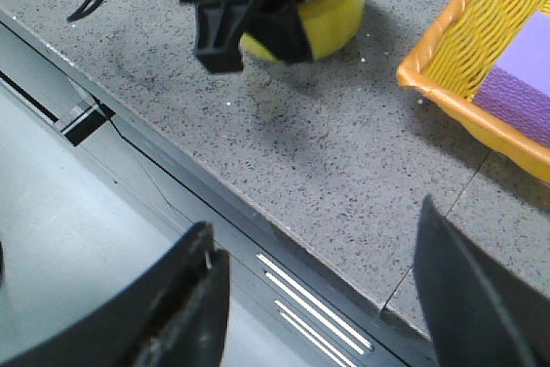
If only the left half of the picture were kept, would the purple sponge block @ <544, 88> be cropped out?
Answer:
yes
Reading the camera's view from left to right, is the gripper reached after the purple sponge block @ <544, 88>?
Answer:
no
